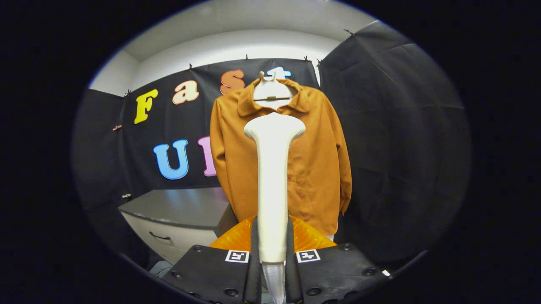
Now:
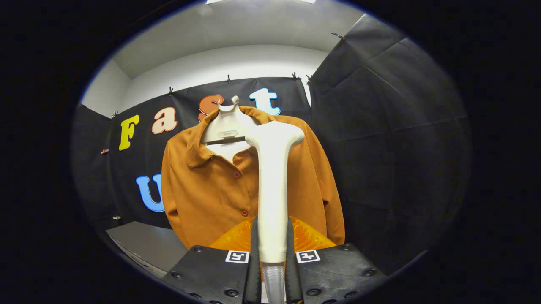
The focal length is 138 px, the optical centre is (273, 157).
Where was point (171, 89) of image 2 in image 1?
[191, 66]
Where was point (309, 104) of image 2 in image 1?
[318, 83]
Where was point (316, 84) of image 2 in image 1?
[325, 67]
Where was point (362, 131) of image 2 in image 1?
[363, 107]
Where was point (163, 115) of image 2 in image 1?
[184, 87]
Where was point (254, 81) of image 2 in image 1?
[270, 60]
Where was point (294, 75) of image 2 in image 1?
[306, 58]
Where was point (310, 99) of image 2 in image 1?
[319, 79]
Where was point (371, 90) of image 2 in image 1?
[372, 76]
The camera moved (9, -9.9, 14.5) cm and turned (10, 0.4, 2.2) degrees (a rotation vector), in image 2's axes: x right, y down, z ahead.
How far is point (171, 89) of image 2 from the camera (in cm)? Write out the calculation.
In image 1: (191, 66)
Lens distortion: too large to triangulate
Estimated depth ≈ 81.1 cm
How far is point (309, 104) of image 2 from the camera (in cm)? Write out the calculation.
In image 1: (318, 83)
Lens distortion: too large to triangulate
Estimated depth ≈ 108.3 cm
